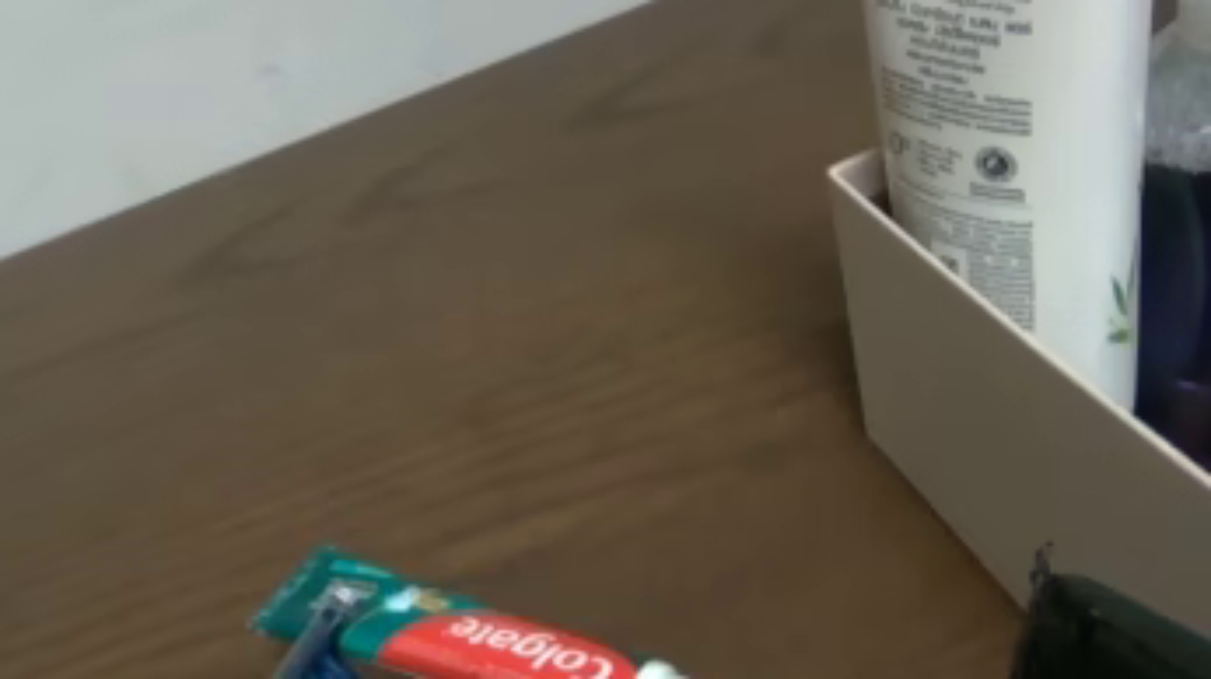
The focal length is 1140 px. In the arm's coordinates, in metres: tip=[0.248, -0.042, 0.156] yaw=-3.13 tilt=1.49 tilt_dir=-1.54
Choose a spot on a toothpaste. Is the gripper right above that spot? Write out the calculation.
Toothpaste: pixel (526, 656)
Spot straight below the gripper: below the image
Error right in the image ≈ -0.023 m
Error up in the image ≈ 0.120 m
Image right, in the arm's axes = (cos(yaw), sin(yaw)) = (cos(-3.13), sin(-3.13)) = (-1.000, -0.012)
Image up, in the arm's axes = (-sin(yaw), cos(yaw)) = (0.012, -1.000)
Move = error right × image right + error up × image up = -0.023 × (-1.000, -0.012) + 0.120 × (0.012, -1.000) = (0.024, -0.120) m
New position = tip + move = (0.248, -0.042) + (0.024, -0.120) = (0.272, -0.162) m
Distance to move = √(0.024² + (-0.120)²) = 0.122 m
Lined up (within 0.02 m)? 0.122 ≥ 0.02, so no
